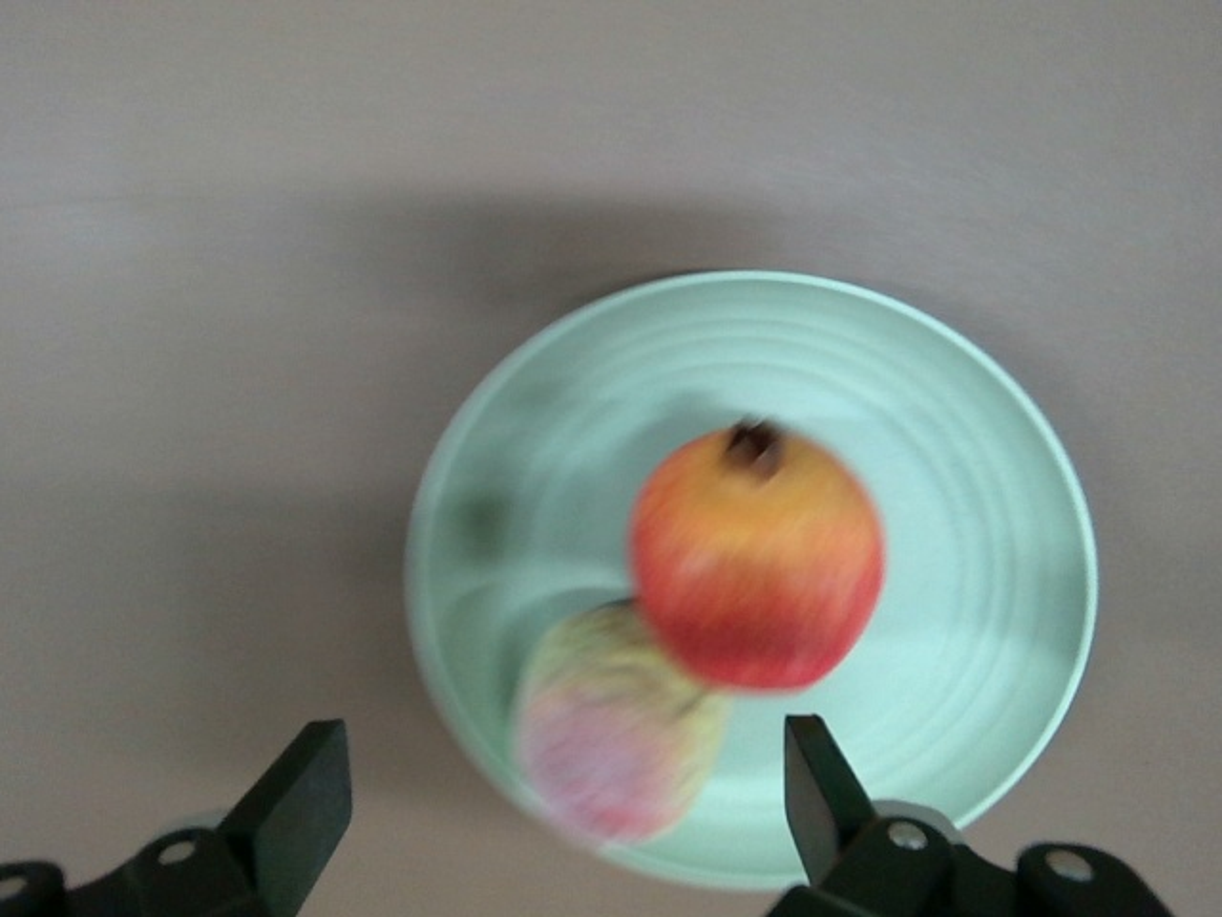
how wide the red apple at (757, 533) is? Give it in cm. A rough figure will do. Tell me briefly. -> Roughly 7cm.
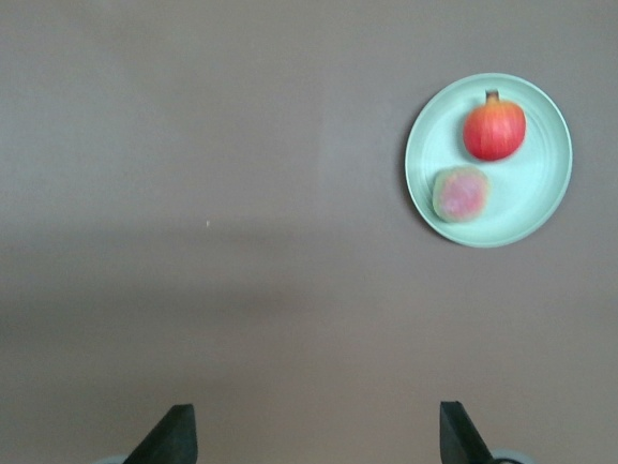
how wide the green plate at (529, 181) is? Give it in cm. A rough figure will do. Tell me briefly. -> Roughly 22cm.
